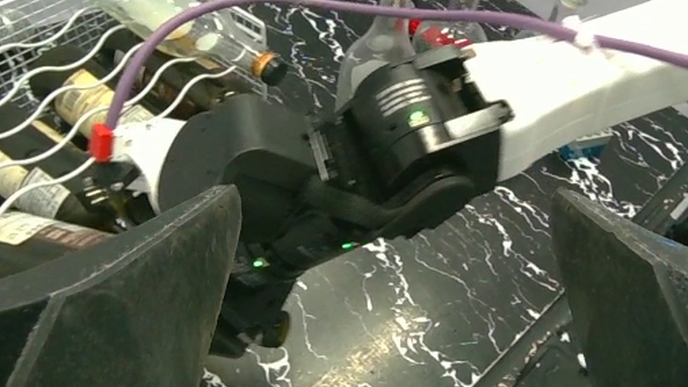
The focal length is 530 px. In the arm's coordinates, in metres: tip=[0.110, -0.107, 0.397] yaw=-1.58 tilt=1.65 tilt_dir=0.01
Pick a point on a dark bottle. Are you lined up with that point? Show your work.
Dark bottle: at (23, 241)
Going straight down, the gripper lands: below the image
Gap right in the image ≈ -0.236 m
Gap up in the image ≈ 0.134 m
Image right, in the arm's axes = (cos(yaw), sin(yaw)) = (cos(-1.58), sin(-1.58)) = (-0.009, -1.000)
Image up, in the arm's axes = (-sin(yaw), cos(yaw)) = (1.000, -0.009)
Move = gap right * image right + gap up * image up = -0.236 * (-0.009, -1.000) + 0.134 * (1.000, -0.009) = (0.136, 0.235) m
Target = tip + move = (0.110, -0.107) + (0.136, 0.235) = (0.246, 0.128) m
Distance to move = sqrt(0.136^2 + 0.235^2) = 0.272 m
Lined up (within 0.02 m)? 0.272 >= 0.02, so no
